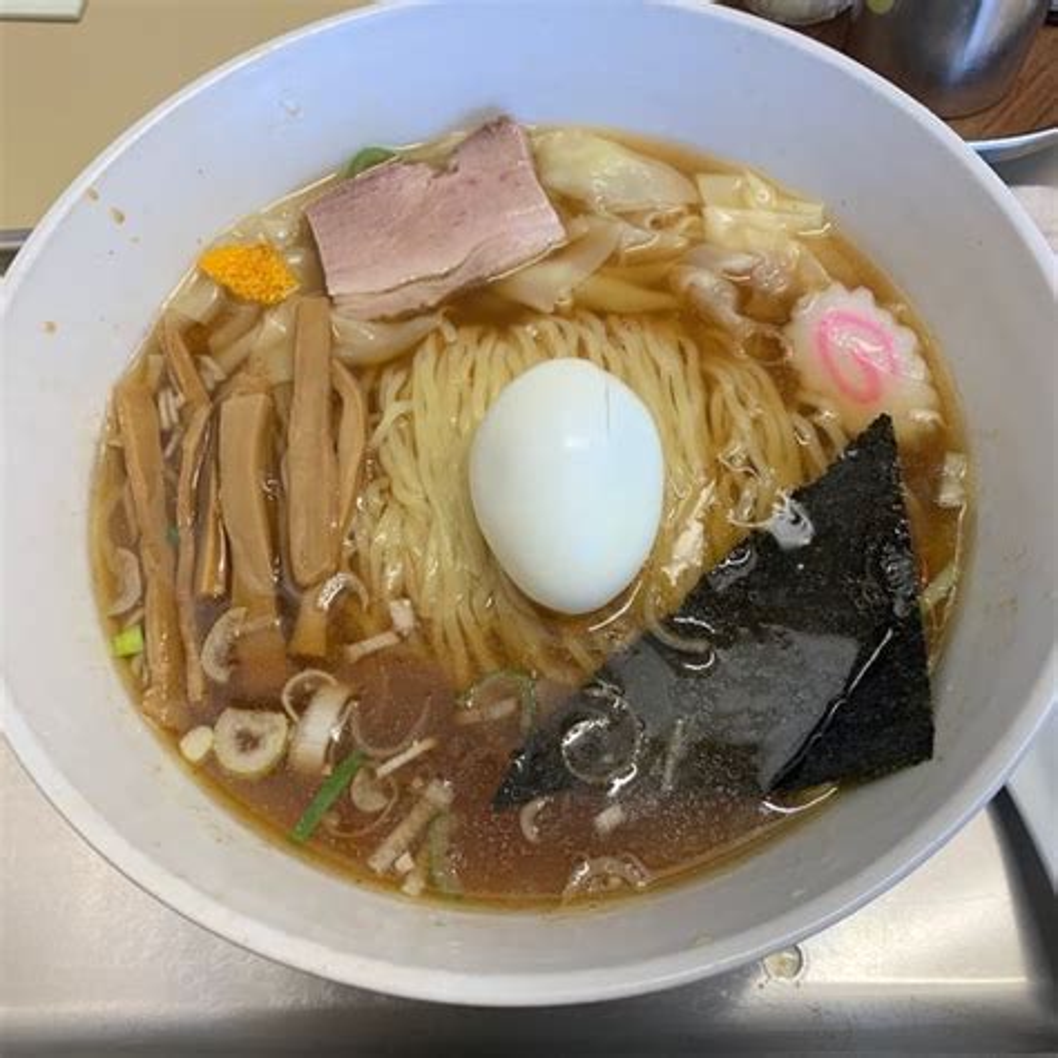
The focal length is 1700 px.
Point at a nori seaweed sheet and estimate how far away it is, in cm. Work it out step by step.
Position in the image: (780, 648)
Edge pixels: (498, 804), (914, 554)
Size in pixels = sqrt((914 - 498)^2 + (804 - 554)^2) = 485 px
Physical size ≈ 10.2 cm
Distance = focal length * physical size / size in pixels = 1700 * 10.2 / 485 = 35.8 cm
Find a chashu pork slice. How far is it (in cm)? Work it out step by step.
Position in the image: (434, 226)
Edge pixels: (324, 268), (539, 184)
Size in pixels = sqrt((539 - 324)^2 + (268 - 184)^2) = 231 px
Physical size ≈ 5.5 cm
Distance = focal length * physical size / size in pixels = 1700 * 5.5 / 231 = 40.5 cm
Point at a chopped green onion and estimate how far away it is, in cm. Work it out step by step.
Position in the image: (326, 795)
Edge pixels: (293, 840), (360, 751)
Size in pixels = sqrt((360 - 293)^2 + (840 - 751)^2) = 111 px
Physical size ≈ 2.3 cm
Distance = focal length * physical size / size in pixels = 1700 * 2.3 / 111 = 35.2 cm
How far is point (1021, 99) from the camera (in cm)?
45.0
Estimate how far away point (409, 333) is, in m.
0.402
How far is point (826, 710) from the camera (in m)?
0.343
